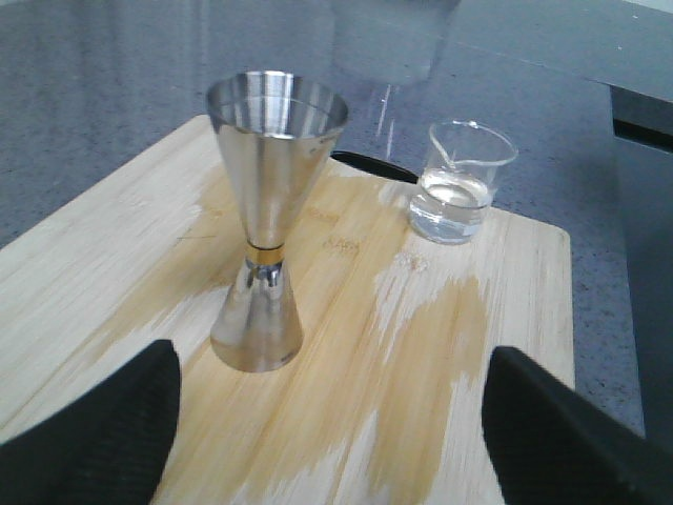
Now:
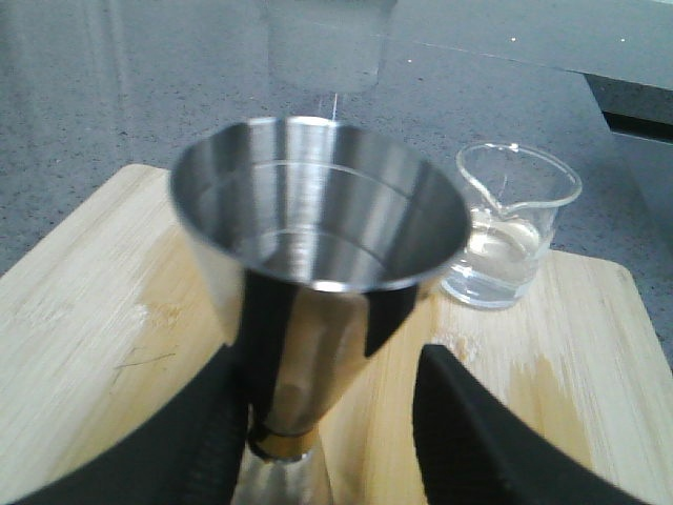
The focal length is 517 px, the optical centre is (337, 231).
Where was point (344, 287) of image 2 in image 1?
[284, 136]
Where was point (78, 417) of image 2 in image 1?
[152, 258]
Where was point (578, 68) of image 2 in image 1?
[607, 80]
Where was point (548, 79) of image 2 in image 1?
[573, 86]
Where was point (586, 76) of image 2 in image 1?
[612, 88]
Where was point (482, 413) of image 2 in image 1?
on the gripper
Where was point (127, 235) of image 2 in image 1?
[193, 161]
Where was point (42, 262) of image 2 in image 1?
[136, 170]
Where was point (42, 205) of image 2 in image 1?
[136, 137]
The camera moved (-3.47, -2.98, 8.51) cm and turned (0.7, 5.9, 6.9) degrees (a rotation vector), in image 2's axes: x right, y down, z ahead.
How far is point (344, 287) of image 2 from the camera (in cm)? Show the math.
Same point in image 1: (284, 136)
Lens distortion: small
Corrected for the turn = (284, 136) rotated by (-0.7, -5.9, -6.9) degrees = (219, 151)
Disparity in y = 151 - 287 = -136 px
Pixels from centre = 151 - 231 = -80 px
Depth = (focal length * move down - pixels from centre * move ahead) / disparity = (517 * (-2.98) - (-80) * 8.51) / (-136) = (-1540.66 - (-680.8)) / (-136) = -859.86 / (-136) = 6.3 cm
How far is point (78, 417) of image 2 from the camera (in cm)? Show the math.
Same point in image 1: (152, 258)
Lens distortion: small
Corrected for the turn = (152, 258) rotated by (-0.7, -5.9, -6.9) degrees = (95, 292)
Disparity in y = 292 - 417 = -125 px
Pixels from centre = 292 - 231 = 61 px
Depth = (focal length * move down - pixels from centre * move ahead) / disparity = (517 * (-2.98) - 61 * 8.51) / (-125) = (-1540.66 - 519.11) / (-125) = -2059.77 / (-125) = 16.5 cm
